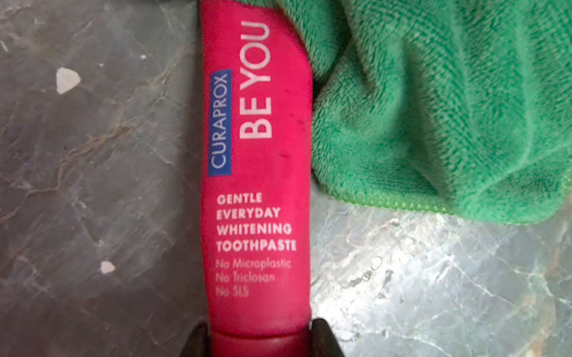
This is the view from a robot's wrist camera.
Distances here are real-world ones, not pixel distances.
I want to know how far the point at (501, 54) is from the point at (251, 338). Round it. Don't use digits.
Four inches.
From where this photo was taken, how far away is the point at (251, 338)? Round it. Don't use digits.
Three inches.
Does the gap between the lens and the point at (487, 17) exceed 6 inches? Write 1 for yes and 0 for no.
0
Report the depth value at the point at (91, 133). Round it. Don't use digits.
Four inches.
Is it more than 2 inches from the camera to the point at (273, 191)? Write 1 for yes and 0 for no.
1
How far away does the point at (10, 179) sit from the point where this was shot? Round it. Don't use digits.
Four inches.
If I'm looking through this camera, how far away is the point at (501, 54)? Round it. Don't use digits.
Three inches.
camera to the point at (172, 310) distance pls
Round it. Don't use digits.
Five inches.
